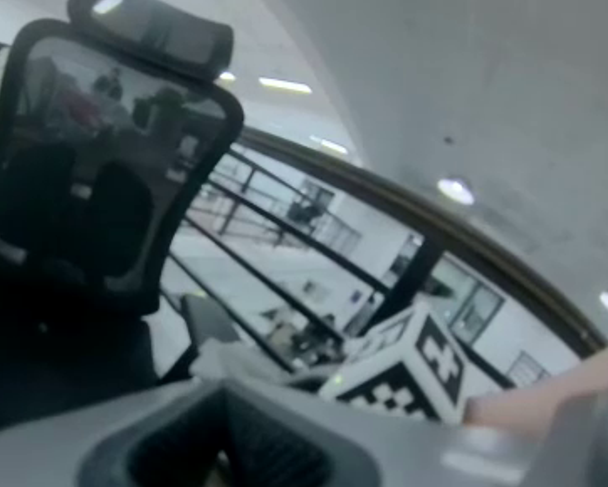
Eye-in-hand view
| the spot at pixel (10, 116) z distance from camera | 8.8 in |
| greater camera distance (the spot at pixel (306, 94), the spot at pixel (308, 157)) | the spot at pixel (306, 94) |
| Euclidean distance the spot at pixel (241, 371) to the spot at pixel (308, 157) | 23.5 in |
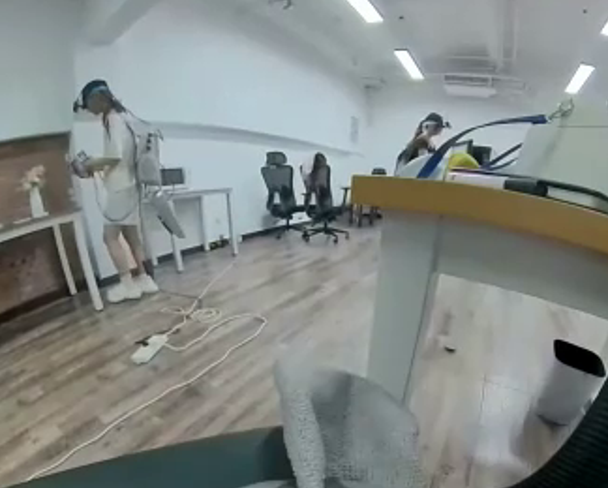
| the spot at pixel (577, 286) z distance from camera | 5.8 in |
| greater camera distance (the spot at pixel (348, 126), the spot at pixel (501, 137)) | the spot at pixel (348, 126) |
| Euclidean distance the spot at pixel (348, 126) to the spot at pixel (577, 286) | 232.4 in |
